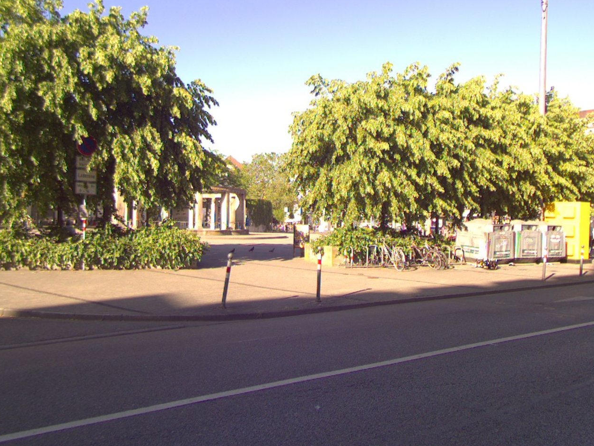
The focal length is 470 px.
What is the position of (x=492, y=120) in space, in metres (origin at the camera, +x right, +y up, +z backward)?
(7.41, 3.74, -17.94)

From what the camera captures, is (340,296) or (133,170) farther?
(133,170)

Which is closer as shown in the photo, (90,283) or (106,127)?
(90,283)

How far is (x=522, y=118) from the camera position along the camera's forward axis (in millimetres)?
19412

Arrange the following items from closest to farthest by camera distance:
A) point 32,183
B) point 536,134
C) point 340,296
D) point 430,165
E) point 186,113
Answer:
point 340,296 < point 32,183 < point 186,113 < point 430,165 < point 536,134

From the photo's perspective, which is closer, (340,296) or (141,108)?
(340,296)

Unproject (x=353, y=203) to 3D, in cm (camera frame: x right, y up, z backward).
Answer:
(192, 63, -1598)

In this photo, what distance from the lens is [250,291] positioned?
1001 cm

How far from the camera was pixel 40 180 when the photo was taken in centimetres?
1253

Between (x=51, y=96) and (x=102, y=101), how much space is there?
55.6 inches

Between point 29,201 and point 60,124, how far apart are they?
241 cm

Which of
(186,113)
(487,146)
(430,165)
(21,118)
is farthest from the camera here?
(487,146)

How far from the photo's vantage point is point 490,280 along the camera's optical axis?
12712 mm

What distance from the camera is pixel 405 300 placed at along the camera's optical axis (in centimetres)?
964

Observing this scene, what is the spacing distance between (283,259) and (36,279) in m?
8.09

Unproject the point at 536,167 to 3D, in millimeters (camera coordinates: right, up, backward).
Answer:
(9347, 2101, -18560)

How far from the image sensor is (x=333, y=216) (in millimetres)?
16417

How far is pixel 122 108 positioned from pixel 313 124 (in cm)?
626

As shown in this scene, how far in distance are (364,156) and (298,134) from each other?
8.19 feet

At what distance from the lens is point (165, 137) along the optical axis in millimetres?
13667

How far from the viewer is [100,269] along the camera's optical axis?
1257 cm

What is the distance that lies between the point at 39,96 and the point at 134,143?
2787 millimetres

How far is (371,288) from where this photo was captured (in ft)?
34.9
